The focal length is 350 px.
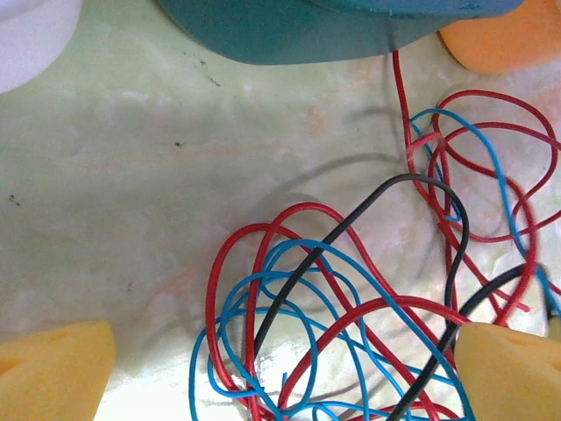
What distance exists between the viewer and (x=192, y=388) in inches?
4.82

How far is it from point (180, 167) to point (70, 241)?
0.142 ft

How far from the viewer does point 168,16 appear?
0.129m

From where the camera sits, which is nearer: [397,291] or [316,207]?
[316,207]

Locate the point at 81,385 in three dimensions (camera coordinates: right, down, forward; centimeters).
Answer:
(-4.6, 4.1, 7.9)

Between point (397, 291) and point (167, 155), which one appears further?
point (397, 291)

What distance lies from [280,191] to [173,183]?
0.045 m

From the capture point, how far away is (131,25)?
12.2 centimetres

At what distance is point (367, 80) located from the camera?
0.179 metres

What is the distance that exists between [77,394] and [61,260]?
4.4 centimetres

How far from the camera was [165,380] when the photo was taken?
0.388 feet

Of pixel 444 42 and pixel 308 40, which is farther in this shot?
pixel 444 42

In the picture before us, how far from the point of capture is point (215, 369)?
0.416 ft

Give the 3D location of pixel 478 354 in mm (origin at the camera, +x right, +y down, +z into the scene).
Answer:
(48, 35, 83)

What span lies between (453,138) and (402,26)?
11.4cm

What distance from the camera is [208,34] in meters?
0.118

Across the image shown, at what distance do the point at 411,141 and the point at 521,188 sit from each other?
122 millimetres

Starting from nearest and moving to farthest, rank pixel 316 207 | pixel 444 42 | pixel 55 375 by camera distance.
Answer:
pixel 55 375 → pixel 316 207 → pixel 444 42

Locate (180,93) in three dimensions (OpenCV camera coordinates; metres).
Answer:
(-0.038, -0.044, 0.129)

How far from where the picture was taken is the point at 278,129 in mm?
149

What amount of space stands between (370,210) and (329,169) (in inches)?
1.24

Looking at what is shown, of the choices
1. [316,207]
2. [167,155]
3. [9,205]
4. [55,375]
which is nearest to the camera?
[55,375]

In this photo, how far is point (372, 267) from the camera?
167mm
